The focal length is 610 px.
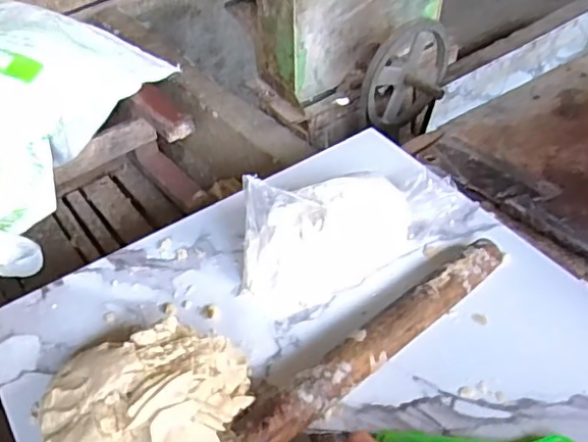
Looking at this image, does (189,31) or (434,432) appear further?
(189,31)

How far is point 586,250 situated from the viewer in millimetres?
602

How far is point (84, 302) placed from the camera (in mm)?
582

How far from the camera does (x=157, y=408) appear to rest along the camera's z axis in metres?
0.43

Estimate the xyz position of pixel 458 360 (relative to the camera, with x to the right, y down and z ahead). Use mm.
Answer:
(139, 120, 528)

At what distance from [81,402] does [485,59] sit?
1930 millimetres

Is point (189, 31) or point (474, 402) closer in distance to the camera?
point (474, 402)

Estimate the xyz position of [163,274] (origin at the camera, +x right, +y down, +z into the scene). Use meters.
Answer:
(-0.132, 0.054, 0.605)

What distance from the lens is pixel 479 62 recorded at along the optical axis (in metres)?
2.09

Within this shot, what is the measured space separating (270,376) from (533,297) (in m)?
0.25

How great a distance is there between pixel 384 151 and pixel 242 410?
14.30 inches

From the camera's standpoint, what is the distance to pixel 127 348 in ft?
1.56

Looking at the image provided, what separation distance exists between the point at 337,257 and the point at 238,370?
146 millimetres

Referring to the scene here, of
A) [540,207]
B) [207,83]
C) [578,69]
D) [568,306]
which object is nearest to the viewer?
[568,306]

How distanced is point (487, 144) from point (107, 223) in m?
0.76

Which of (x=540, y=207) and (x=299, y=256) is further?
(x=540, y=207)

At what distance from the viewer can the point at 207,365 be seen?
1.545 feet

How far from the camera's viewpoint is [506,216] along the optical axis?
2.120 ft

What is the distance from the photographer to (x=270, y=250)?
57.0 centimetres

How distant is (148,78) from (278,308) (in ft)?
2.24

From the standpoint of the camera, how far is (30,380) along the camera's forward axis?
52.5 centimetres

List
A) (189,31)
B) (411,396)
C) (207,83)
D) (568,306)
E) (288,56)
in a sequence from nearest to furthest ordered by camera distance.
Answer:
1. (411,396)
2. (568,306)
3. (288,56)
4. (207,83)
5. (189,31)

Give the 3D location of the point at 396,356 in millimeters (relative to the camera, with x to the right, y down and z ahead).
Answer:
(87, 117, 527)
